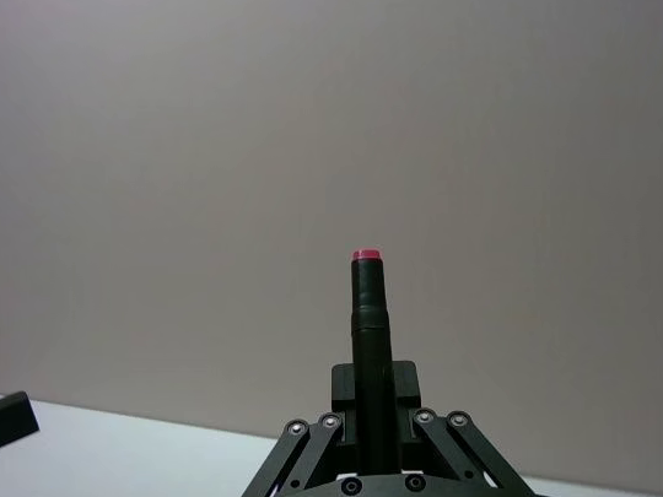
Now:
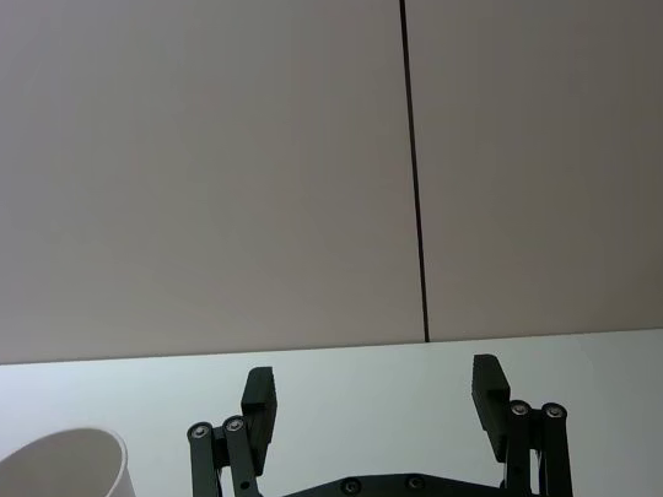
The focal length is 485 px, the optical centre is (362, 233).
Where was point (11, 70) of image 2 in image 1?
[294, 166]
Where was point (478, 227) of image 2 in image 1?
out of view
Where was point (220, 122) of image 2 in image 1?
[480, 222]
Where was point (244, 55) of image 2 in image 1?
[518, 159]
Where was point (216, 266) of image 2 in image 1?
[448, 369]
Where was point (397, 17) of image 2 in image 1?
out of view
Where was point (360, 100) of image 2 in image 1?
[644, 209]
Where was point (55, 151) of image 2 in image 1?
[315, 238]
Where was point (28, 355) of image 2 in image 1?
[246, 426]
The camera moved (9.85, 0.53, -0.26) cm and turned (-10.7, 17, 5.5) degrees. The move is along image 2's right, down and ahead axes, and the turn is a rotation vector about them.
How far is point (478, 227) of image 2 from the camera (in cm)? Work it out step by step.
Same point in image 1: out of view, so can't triangulate
Depth by eye ≈ 45.6 cm
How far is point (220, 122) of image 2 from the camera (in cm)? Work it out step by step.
Same point in image 1: (480, 222)
Lens distortion: small
With the camera's turn undone = (480, 222) rotated by (10.7, -17, -5.5) degrees = (329, 127)
Disparity in x = 329 - 220 = 109 px
Pixels from centre = 329 - 362 = -33 px
Depth = (focal length × move right - pixels from centre × move ahead) / disparity = (485 × 9.85 - (-33) × (-0.26)) / 109 = (4777.25 - 8.58) / 109 = 4768.67 / 109 = 43.7 cm
